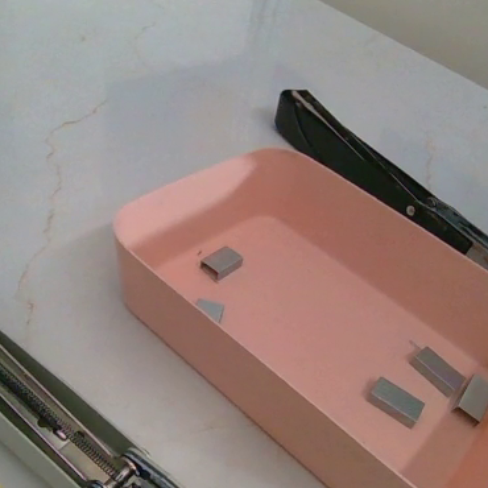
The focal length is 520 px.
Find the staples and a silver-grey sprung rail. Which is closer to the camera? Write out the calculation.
Staples: at (396, 402), depth ≈ 23.0 cm
Silver-grey sprung rail: at (1, 371), depth ≈ 17.6 cm
Comparison: 17.6 < 23.0
Closer: silver-grey sprung rail
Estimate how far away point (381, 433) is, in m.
0.22
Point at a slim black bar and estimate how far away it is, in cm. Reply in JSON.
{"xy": [329, 131], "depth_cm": 35.3}
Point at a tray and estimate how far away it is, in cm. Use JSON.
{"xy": [264, 383], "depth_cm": 18.7}
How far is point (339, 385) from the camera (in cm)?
23.6
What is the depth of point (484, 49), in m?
0.61
